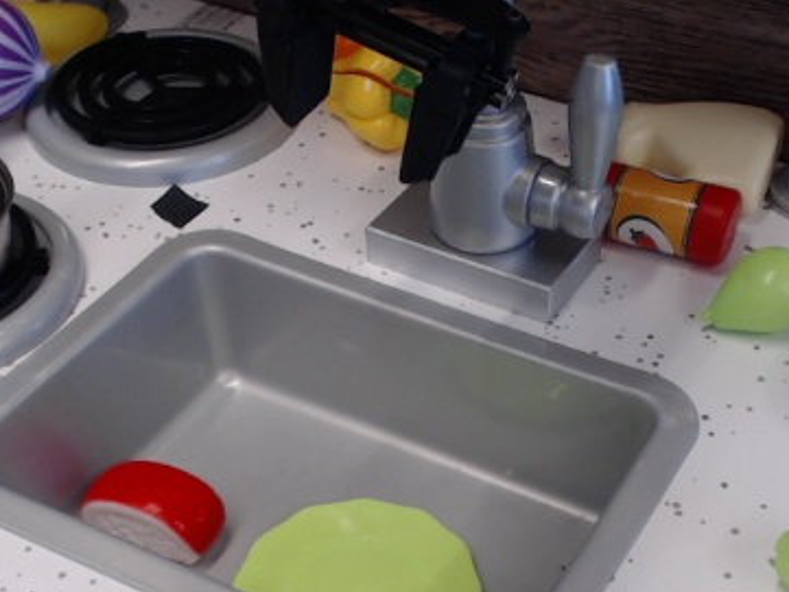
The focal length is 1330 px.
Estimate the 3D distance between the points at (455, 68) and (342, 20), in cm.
4.8
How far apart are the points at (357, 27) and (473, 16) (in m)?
0.045
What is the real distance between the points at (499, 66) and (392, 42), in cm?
3.8
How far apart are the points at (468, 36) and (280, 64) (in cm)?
6.9
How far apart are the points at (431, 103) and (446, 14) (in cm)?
3.0
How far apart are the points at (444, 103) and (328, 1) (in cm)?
5.4
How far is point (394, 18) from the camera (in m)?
0.441
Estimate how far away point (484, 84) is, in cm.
43.2
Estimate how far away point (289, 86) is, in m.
0.461
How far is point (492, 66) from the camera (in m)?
0.429
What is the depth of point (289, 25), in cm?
44.1
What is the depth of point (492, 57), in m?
0.440
